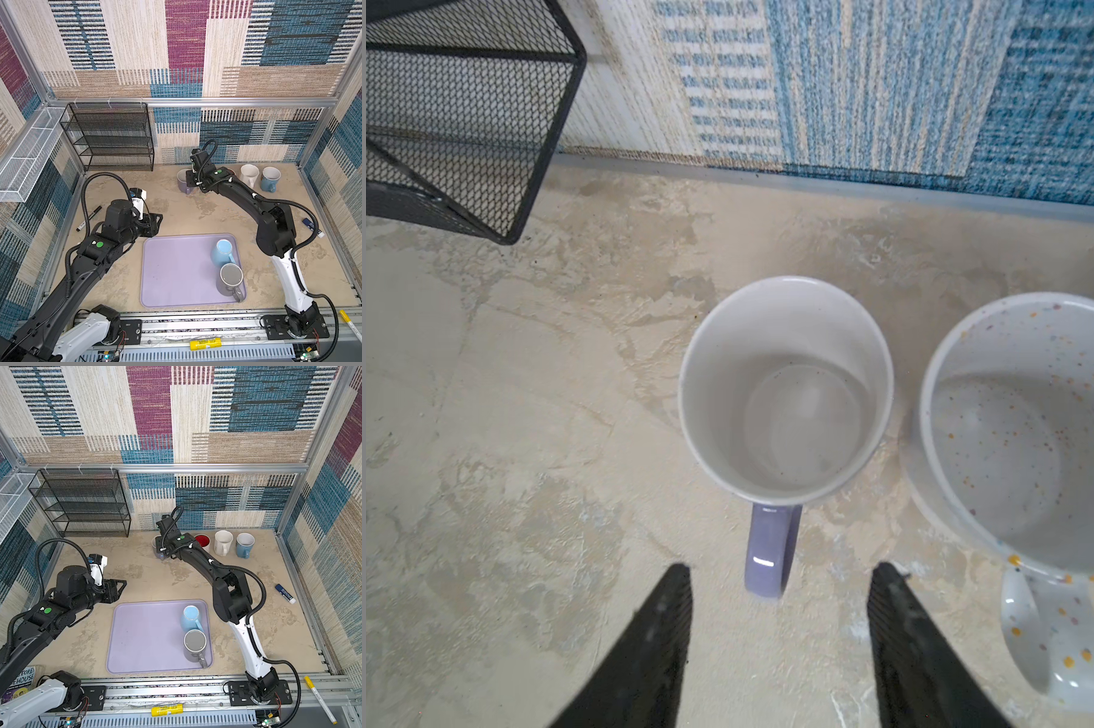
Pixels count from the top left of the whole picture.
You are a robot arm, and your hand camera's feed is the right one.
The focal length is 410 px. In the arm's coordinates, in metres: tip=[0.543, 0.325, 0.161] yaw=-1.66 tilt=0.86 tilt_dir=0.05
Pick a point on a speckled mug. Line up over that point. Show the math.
Speckled mug: pixel (1067, 428)
Going straight down, the gripper lands at: (816, 559)
Gap right in the image ≈ 0.125 m
Gap up in the image ≈ 0.055 m
Image right, in the arm's axes = (cos(yaw), sin(yaw)) = (cos(-1.66), sin(-1.66)) = (-0.089, -0.996)
Image up, in the arm's axes = (-sin(yaw), cos(yaw)) = (0.996, -0.089)
Move = gap right · image right + gap up · image up = 0.125 · (-0.089, -0.996) + 0.055 · (0.996, -0.089) = (0.044, -0.129) m
New position = tip + move = (0.543, 0.325) + (0.044, -0.129) = (0.587, 0.196) m
Length of the move = √(0.044² + (-0.129)²) = 0.136 m
Already lined up (within 0.02 m)? 0.136 ≥ 0.02, so no
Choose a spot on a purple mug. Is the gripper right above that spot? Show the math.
Purple mug: pixel (785, 390)
Going straight down, the gripper lands at: (816, 559)
Gap right in the image ≈ -0.016 m
Gap up in the image ≈ 0.088 m
Image right, in the arm's axes = (cos(yaw), sin(yaw)) = (cos(-1.66), sin(-1.66)) = (-0.089, -0.996)
Image up, in the arm's axes = (-sin(yaw), cos(yaw)) = (0.996, -0.089)
Move = gap right · image right + gap up · image up = -0.016 · (-0.089, -0.996) + 0.088 · (0.996, -0.089) = (0.089, 0.008) m
New position = tip + move = (0.543, 0.325) + (0.089, 0.008) = (0.632, 0.333) m
Length of the move = √(0.089² + 0.008²) = 0.089 m
Lined up (within 0.02 m)? 0.089 ≥ 0.02, so no
